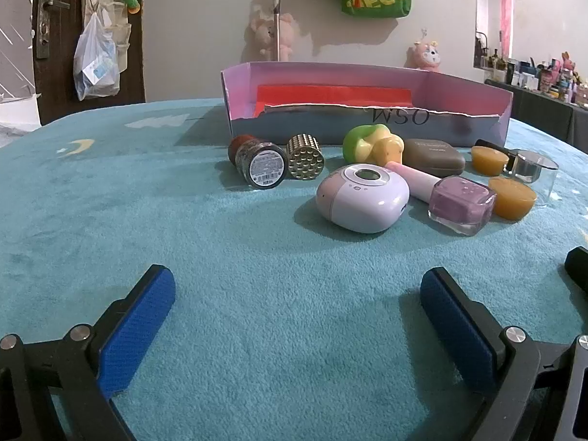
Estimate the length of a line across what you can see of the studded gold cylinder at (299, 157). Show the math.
Physical size ≈ 2.3 cm
Opposite edges: (288, 159), (321, 154)
Size in the image = √((321 - 288)² + (159 - 154)²) = 33 px
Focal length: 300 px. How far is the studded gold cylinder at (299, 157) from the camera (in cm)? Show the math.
Depth = focal length × physical size / size in the image = 300 × 2.3 / 33 = 20.9 cm
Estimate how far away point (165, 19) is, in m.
1.20
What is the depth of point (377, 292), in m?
0.11
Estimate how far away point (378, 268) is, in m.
0.12
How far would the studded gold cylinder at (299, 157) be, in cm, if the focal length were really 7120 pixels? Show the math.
Depth = focal length × physical size / size in the image = 7120 × 2.3 / 33 = 496.2 cm
